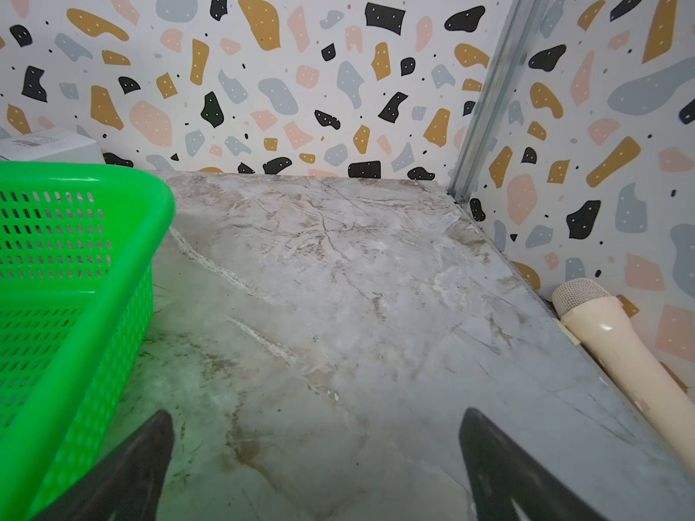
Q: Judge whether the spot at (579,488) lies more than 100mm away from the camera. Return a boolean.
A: true
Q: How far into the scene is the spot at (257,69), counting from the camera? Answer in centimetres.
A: It's 39.0cm away.
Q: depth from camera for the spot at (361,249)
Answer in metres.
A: Depth: 0.337m.
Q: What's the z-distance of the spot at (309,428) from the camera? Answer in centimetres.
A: Depth: 18.5cm.
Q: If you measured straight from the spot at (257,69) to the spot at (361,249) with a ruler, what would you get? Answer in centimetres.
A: They're about 27.9cm apart.
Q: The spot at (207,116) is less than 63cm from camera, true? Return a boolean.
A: true
